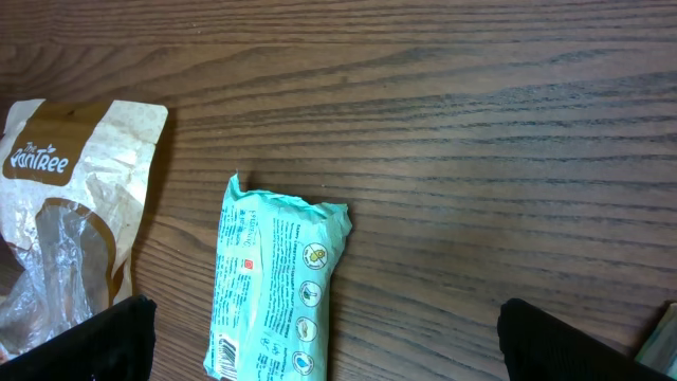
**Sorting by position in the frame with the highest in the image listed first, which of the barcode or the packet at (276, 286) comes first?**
The packet.

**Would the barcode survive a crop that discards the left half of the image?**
No.

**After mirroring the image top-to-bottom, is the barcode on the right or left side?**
Left.

